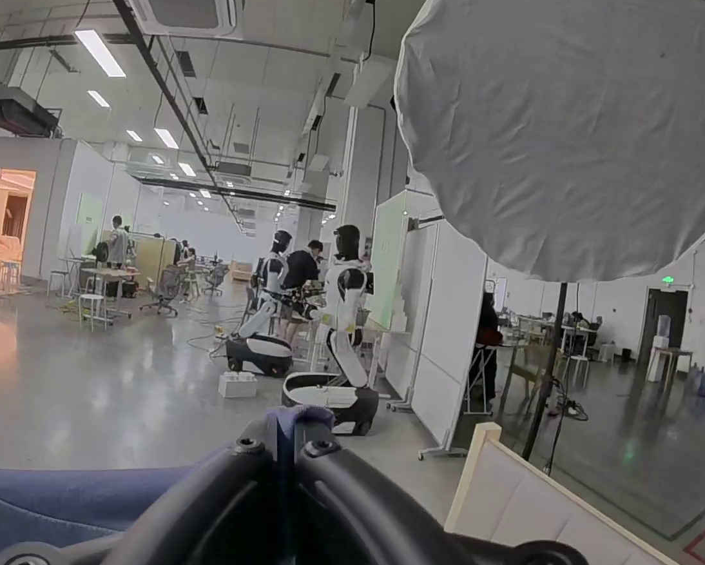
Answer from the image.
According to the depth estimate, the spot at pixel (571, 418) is 3.69 m from the camera.
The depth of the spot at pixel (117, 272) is 4.65 m.
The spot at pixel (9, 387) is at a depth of 1.85 m.
